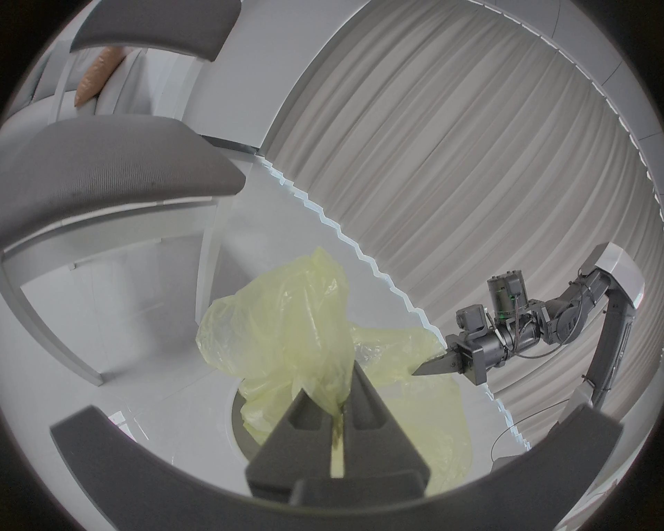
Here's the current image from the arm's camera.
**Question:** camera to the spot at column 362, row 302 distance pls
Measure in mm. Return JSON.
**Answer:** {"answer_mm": 975}

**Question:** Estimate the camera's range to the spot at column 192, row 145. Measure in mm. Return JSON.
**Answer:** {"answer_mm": 220}

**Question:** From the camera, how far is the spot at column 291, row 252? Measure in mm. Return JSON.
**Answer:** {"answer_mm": 927}

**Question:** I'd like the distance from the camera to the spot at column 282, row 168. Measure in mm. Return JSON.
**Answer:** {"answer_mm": 1626}

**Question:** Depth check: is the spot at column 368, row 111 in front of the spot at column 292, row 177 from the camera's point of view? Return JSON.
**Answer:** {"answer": true}

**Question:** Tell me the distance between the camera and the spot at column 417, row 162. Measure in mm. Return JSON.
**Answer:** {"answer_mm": 1095}

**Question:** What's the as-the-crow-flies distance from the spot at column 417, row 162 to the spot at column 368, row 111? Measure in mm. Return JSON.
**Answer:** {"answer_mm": 582}

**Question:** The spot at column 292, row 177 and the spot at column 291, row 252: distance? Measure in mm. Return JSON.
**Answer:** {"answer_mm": 1041}

